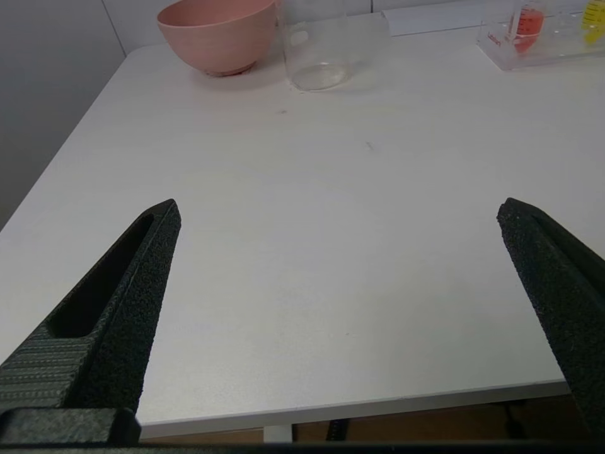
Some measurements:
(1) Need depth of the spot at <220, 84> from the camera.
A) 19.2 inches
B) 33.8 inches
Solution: A) 19.2 inches
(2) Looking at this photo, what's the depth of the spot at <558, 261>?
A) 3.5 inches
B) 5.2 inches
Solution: A) 3.5 inches
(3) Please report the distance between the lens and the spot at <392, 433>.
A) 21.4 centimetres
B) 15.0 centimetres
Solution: A) 21.4 centimetres
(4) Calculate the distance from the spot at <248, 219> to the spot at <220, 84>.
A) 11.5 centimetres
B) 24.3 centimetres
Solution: B) 24.3 centimetres
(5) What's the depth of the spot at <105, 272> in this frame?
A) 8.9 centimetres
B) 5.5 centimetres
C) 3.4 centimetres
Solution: A) 8.9 centimetres
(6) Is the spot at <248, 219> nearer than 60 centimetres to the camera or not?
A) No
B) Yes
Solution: B) Yes
